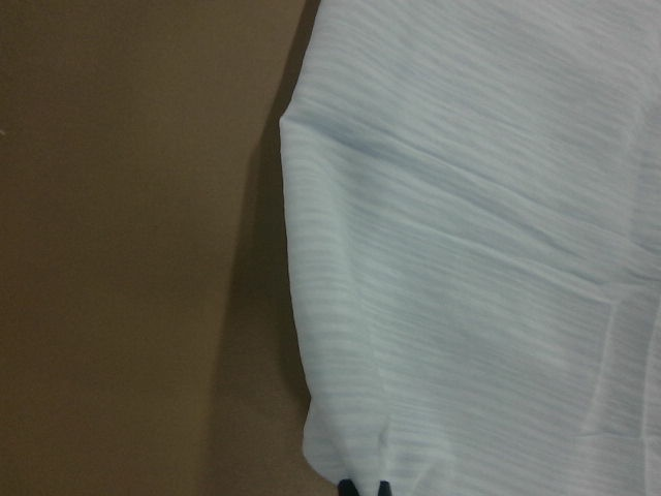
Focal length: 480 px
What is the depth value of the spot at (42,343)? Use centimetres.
18.4 centimetres.
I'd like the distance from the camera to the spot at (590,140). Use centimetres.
22.6 centimetres.
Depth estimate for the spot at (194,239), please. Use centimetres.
19.5 centimetres.
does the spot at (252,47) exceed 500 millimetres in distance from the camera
No.
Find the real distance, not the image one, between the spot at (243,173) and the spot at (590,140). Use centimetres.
16.2 centimetres.
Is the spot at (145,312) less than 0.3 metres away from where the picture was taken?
Yes.
